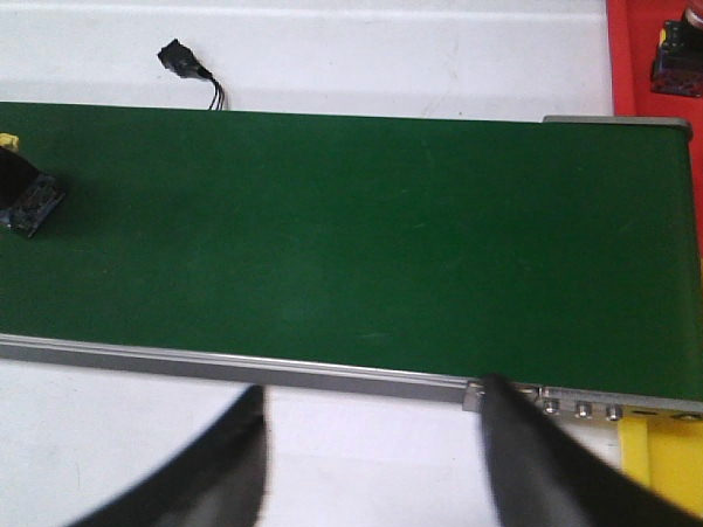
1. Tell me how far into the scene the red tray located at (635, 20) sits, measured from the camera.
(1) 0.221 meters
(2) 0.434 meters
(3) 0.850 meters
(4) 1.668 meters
2
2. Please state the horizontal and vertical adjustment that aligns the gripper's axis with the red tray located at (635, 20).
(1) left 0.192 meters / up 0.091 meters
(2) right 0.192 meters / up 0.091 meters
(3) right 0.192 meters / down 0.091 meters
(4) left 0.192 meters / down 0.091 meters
2
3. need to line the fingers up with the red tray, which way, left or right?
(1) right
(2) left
1
